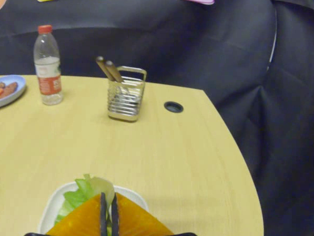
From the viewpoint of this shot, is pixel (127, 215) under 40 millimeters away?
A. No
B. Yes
A
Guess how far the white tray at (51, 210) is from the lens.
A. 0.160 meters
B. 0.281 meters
A
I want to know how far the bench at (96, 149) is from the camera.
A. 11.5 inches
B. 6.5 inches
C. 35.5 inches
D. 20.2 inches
A
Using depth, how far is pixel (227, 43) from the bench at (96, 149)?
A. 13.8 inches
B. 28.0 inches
B
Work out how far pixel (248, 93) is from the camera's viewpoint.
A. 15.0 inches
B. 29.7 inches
B
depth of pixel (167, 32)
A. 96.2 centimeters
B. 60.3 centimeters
B
